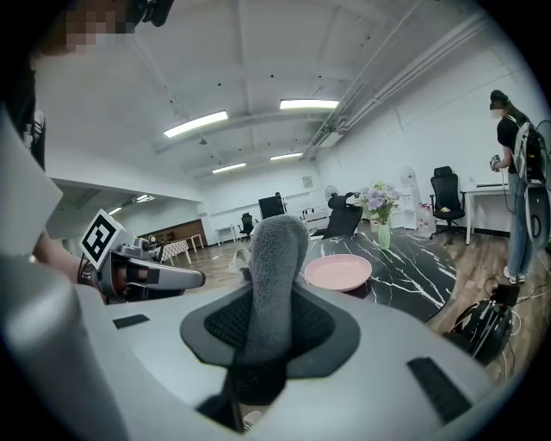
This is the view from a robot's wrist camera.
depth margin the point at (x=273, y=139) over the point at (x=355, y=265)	374 cm
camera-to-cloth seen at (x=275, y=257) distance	9 cm
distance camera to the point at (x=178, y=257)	445 cm
